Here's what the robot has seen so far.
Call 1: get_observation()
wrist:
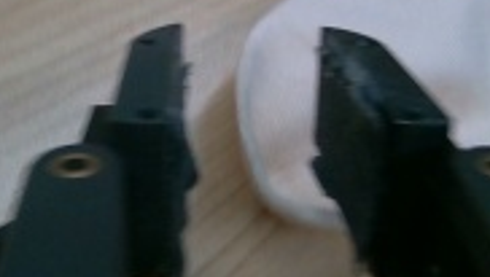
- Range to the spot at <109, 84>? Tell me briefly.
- 124 mm.
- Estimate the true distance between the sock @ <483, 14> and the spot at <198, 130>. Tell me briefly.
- It comes to 99 mm.
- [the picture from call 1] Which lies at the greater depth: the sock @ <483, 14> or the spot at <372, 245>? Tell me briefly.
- That would be the sock @ <483, 14>.
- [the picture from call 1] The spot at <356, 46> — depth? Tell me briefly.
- Its depth is about 98 mm.
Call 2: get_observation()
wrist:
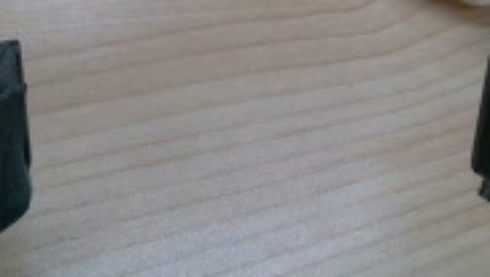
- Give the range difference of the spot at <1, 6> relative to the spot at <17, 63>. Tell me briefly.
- Depth difference is 50 mm.
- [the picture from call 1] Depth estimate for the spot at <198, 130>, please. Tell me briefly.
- Its depth is about 125 mm.
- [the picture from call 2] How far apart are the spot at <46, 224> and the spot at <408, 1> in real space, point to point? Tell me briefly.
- It comes to 138 mm.
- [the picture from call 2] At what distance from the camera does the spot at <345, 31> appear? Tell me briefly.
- Roughly 177 mm.
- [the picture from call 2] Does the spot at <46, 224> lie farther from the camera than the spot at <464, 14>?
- Nope
